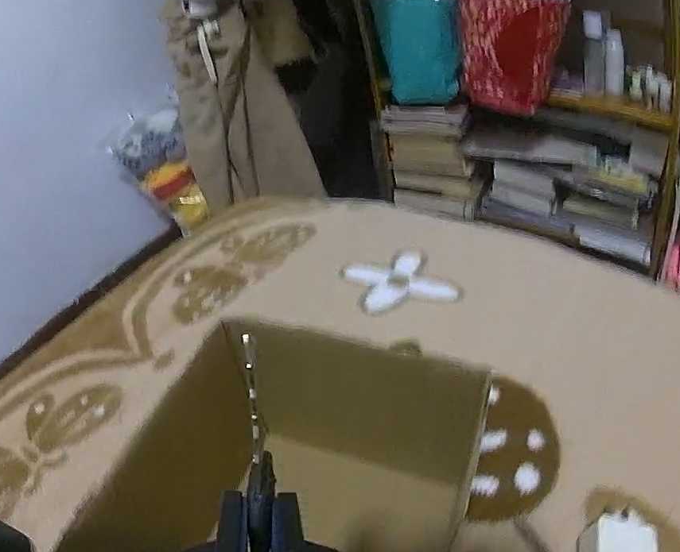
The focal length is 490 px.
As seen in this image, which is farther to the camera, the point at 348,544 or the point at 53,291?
the point at 53,291

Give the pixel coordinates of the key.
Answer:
[260,490]

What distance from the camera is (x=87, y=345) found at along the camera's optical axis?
45.5cm

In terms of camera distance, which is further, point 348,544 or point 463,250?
point 463,250

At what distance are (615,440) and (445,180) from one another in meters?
0.914

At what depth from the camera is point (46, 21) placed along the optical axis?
3.125 feet

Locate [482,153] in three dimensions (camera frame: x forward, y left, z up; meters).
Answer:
(1.060, -0.324, 0.284)

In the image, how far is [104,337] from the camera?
0.462 meters

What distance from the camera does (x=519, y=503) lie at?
0.257m

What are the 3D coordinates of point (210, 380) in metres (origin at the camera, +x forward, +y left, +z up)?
(0.245, 0.067, -0.054)

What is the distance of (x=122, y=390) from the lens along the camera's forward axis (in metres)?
0.385

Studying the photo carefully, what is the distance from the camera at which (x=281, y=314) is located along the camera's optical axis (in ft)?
1.402

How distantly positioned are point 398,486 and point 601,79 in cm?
99.3

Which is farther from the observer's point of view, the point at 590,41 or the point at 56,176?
the point at 56,176

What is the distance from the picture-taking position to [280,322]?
41.9 cm

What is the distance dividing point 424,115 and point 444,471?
3.032 feet

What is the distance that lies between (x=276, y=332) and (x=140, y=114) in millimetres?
1188

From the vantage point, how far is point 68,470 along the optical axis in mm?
314
